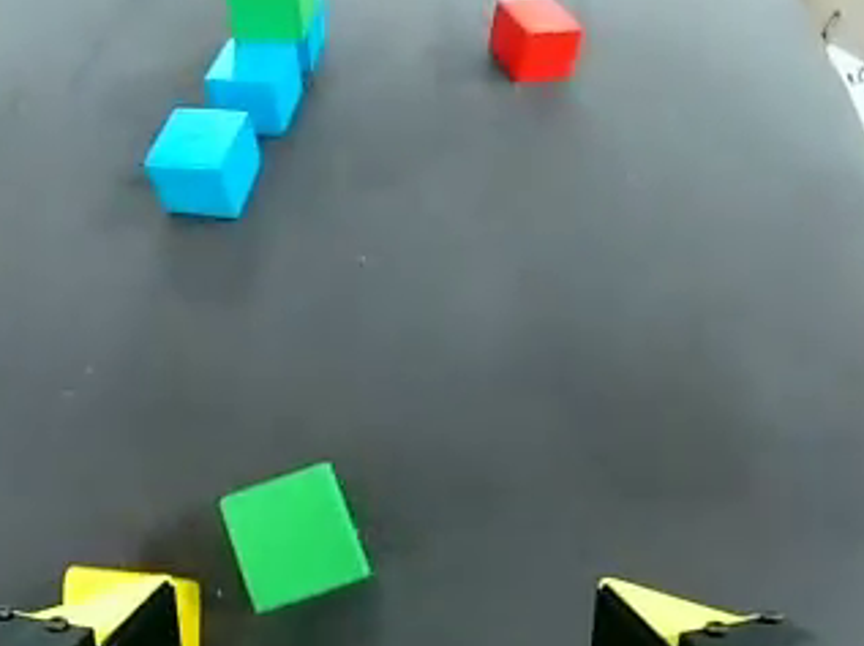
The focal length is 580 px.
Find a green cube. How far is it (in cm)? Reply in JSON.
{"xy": [292, 535], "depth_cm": 13.6}
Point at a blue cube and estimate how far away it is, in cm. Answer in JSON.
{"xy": [203, 162], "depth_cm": 17.9}
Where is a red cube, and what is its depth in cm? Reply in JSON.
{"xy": [535, 36], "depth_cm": 21.0}
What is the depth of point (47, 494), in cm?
16.6
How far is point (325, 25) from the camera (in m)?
0.251
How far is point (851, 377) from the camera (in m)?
0.185
